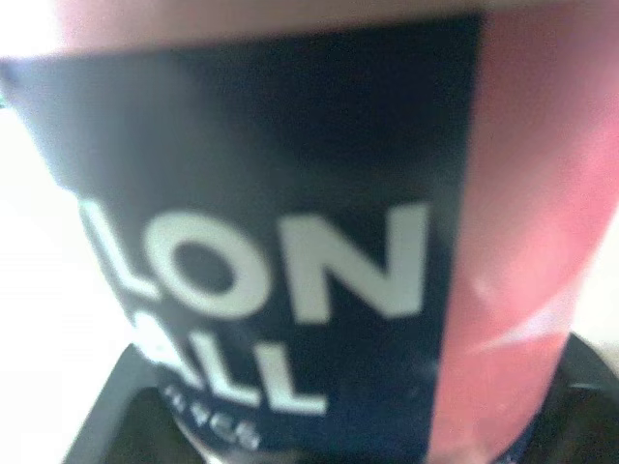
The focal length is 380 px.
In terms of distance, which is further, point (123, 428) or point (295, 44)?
point (123, 428)

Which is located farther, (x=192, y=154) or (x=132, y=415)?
(x=132, y=415)

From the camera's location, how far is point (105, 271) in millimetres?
65

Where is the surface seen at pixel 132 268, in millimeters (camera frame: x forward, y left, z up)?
(61, 28, -6)

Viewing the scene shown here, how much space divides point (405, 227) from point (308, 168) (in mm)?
16

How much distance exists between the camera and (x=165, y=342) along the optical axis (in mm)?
69

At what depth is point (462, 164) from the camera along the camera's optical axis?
0.156 feet

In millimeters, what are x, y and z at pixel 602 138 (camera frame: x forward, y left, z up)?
(51, -41, 13)

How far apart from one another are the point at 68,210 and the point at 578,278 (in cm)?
9.4

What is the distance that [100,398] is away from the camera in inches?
2.68

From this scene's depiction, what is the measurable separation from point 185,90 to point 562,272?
66 millimetres

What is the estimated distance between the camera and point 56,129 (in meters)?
0.051

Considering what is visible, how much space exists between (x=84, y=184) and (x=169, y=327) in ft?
0.090

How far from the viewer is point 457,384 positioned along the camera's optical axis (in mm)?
69

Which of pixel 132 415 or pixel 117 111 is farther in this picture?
pixel 132 415

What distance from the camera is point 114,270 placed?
0.208 feet

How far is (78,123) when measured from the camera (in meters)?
0.049

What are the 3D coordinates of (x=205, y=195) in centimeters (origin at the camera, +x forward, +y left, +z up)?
(5.0, 1.4, 0.5)

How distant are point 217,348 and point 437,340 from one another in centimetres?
3.7

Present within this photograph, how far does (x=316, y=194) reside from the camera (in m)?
0.048
